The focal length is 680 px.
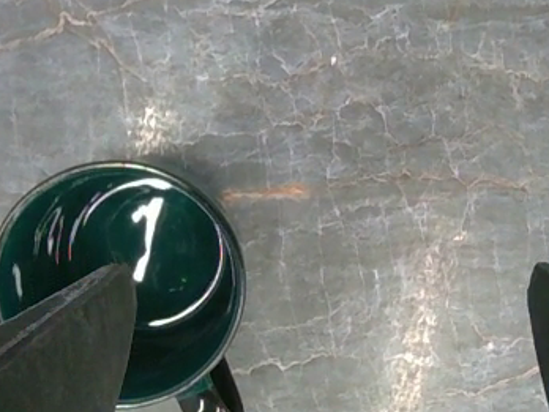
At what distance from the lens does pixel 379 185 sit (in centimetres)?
33.0

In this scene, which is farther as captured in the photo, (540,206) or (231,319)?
(540,206)

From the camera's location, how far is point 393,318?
0.34 meters

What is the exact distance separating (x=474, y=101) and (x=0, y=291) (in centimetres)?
22.4

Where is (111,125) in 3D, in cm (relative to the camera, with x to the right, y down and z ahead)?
(-7.4, -3.7, 32.3)

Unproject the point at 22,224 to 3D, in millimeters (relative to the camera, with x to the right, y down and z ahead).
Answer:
(-88, 7, 249)

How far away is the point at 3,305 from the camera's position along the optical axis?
0.818 feet

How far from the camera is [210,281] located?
12.50 inches

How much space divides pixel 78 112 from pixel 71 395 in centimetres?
22.5

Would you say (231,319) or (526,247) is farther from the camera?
(526,247)

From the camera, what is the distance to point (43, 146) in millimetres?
323

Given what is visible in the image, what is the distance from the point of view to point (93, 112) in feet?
1.06

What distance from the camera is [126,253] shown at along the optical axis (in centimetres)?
32.2

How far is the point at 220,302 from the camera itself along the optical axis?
285 mm

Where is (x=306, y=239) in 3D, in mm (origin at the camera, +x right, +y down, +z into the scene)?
(16, 16, 331)

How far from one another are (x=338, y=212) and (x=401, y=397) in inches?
3.91

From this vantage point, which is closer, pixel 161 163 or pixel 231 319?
pixel 231 319

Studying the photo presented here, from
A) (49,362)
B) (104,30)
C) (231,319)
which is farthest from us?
(104,30)

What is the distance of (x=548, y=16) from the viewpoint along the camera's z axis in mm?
324

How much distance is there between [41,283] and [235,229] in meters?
0.09

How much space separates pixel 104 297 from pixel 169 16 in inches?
8.40

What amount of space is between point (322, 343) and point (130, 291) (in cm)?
20.0

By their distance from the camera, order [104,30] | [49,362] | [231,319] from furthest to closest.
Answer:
[104,30] → [231,319] → [49,362]
